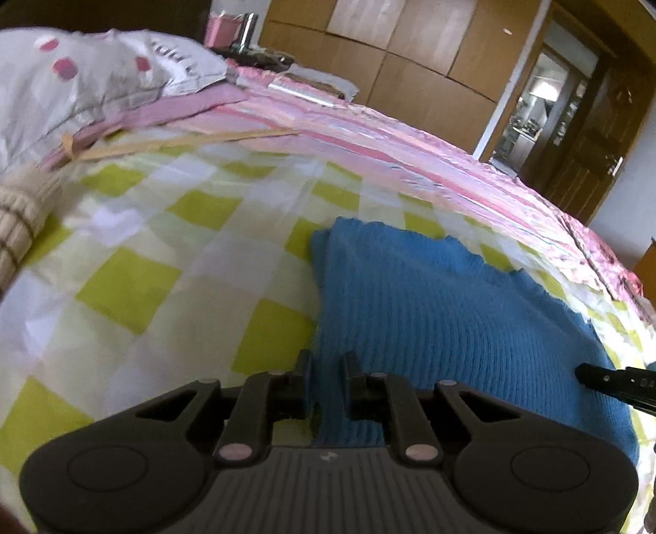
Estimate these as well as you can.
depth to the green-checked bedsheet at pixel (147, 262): 7.5 inches
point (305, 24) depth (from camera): 63.8 inches
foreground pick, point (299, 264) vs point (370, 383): point (370, 383)
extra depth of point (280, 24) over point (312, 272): 55.2 inches
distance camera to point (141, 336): 5.9 inches
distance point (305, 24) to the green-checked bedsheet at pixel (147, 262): 84.2 inches
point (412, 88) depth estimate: 70.6 inches
